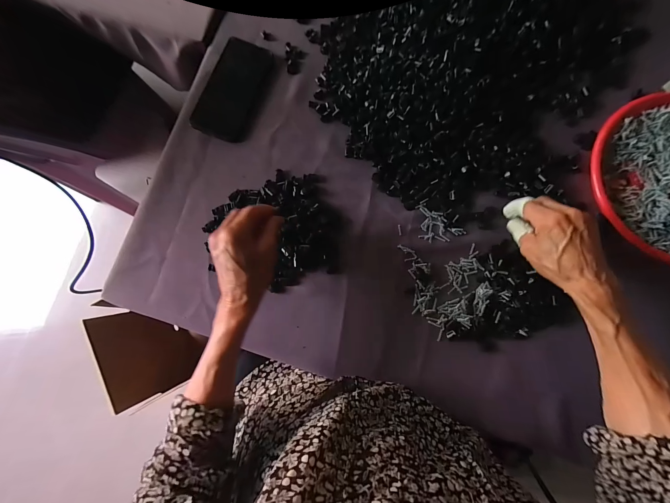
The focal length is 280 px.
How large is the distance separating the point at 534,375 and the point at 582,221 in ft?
0.677

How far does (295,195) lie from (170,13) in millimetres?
377

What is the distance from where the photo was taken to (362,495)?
20.6cm

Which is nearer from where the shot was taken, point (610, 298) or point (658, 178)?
point (610, 298)

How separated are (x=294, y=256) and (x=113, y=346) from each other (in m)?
0.614

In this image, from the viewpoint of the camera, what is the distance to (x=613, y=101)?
41.6cm

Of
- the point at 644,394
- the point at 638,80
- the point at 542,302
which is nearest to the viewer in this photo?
the point at 644,394

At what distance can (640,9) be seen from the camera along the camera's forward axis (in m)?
0.428

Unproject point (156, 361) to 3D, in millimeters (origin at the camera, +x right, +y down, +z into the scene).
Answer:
(-529, 326, 839)

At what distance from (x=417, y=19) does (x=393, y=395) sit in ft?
1.707

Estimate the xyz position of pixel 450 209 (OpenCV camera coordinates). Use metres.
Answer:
(0.164, -0.059, 0.399)

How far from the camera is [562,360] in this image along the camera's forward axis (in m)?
0.365

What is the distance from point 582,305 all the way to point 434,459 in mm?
213

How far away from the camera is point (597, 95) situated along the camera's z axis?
0.419 m

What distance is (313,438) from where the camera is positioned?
9.49 inches

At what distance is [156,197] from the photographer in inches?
16.55

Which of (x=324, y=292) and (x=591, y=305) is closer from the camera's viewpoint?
(x=591, y=305)

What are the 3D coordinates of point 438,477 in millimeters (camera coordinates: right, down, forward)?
(85, 187, 234)

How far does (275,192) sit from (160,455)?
318mm

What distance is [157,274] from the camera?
1.335ft

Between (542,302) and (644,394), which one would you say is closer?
(644,394)

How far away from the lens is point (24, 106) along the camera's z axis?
506 mm

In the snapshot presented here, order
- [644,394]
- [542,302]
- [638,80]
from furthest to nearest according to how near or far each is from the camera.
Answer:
[638,80] → [542,302] → [644,394]
